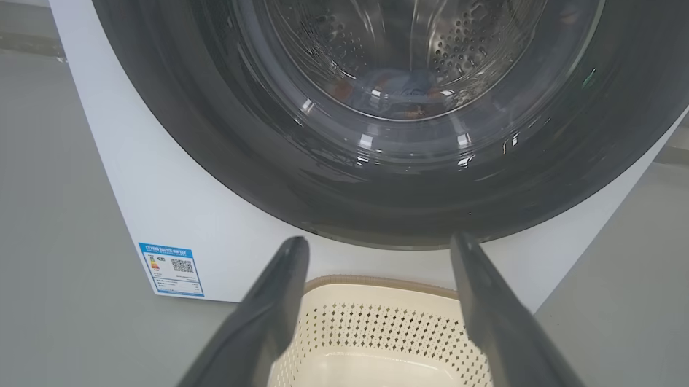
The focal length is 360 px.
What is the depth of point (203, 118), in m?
0.302
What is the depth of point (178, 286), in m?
0.494
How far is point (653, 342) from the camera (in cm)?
60.4
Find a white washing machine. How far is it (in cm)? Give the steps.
Location: (466, 64)
Opposite edges: (87, 118), (678, 118)
Size in pixels = 678 - 87 = 591 px
True size ≈ 53.6 cm
Distance from the camera = focal length * true size / size in pixels = 360 * 53.6 / 591 = 32.6 cm
